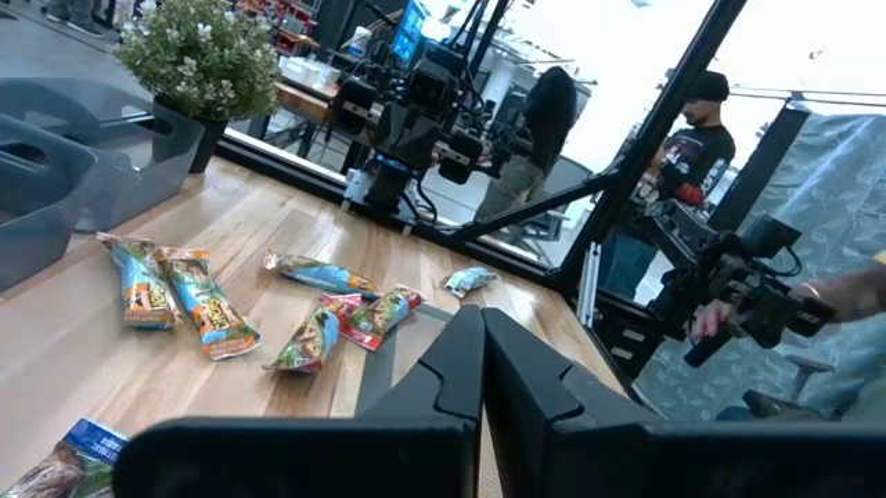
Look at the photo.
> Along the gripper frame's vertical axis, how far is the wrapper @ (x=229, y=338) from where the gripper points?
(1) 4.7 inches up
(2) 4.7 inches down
2
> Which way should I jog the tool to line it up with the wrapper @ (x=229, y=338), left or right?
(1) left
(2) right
1
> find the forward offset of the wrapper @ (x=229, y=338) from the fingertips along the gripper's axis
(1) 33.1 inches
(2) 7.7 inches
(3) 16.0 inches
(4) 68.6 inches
2
